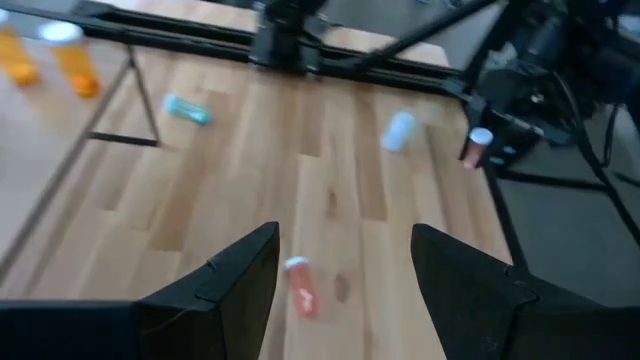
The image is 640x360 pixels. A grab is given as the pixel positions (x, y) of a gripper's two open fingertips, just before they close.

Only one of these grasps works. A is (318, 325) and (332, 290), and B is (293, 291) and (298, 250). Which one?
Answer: B

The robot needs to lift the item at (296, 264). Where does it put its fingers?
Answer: [[289, 285], [306, 255]]

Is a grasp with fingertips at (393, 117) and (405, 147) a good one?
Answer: Yes

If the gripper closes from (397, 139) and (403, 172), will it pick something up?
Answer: No

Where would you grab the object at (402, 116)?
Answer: [[383, 125], [413, 139]]

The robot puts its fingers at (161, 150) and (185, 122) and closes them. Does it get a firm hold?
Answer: No

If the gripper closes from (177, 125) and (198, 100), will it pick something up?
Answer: Yes

